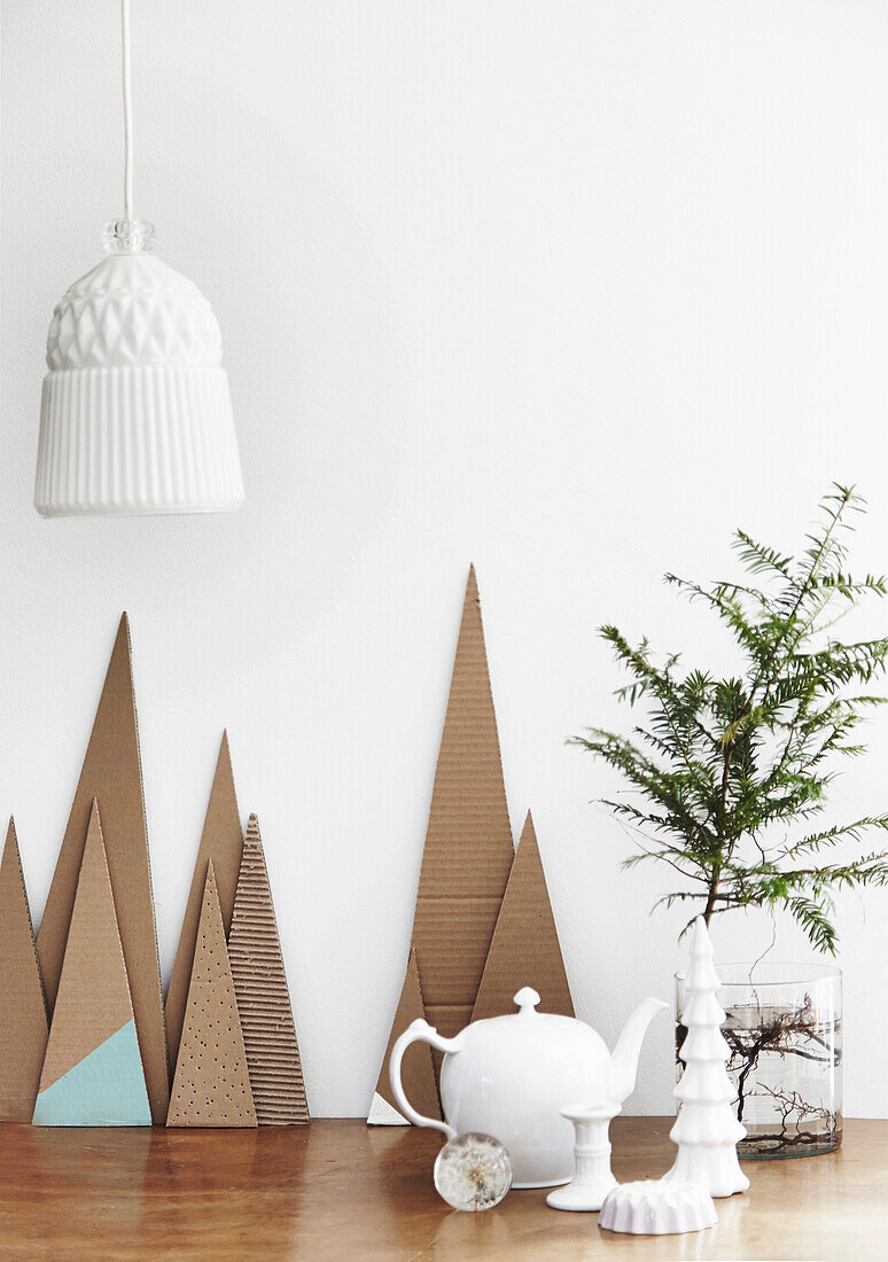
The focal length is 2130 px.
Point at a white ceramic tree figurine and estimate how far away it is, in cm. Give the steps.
Pixel: (707, 1083)
Opposite edges: (699, 917), (711, 1194)
Apparent size = sqrt((711 - 699)**2 + (1194 - 917)**2) = 277 px
Physical size ~ 23.0 cm
Distance from the camera = focal length * physical size / apparent size = 2130 * 23.0 / 277 = 176.9 cm
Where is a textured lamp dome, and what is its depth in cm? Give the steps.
Pixel: (135, 395)
Opposite edges: (127, 224), (140, 512)
Apparent size = sqrt((140 - 127)**2 + (512 - 224)**2) = 288 px
Physical size ~ 24.6 cm
Distance from the camera = focal length * physical size / apparent size = 2130 * 24.6 / 288 = 181.9 cm
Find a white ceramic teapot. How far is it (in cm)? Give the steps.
Pixel: (528, 1081)
Opposite edges: (396, 1098), (636, 1068)
Apparent size = sqrt((636 - 396)**2 + (1098 - 1068)**2) = 242 px
Physical size ~ 20.3 cm
Distance from the camera = focal length * physical size / apparent size = 2130 * 20.3 / 242 = 178.7 cm
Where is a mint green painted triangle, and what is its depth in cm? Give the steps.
Pixel: (100, 1088)
Opposite edges: (34, 1124), (140, 1061)
Apparent size = sqrt((140 - 34)**2 + (1124 - 1061)**2) = 123 px
Physical size ~ 11.6 cm
Distance from the camera = focal length * physical size / apparent size = 2130 * 11.6 / 123 = 200.9 cm
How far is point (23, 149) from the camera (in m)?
2.059
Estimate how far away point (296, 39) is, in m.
2.025
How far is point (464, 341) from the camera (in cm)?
200.9
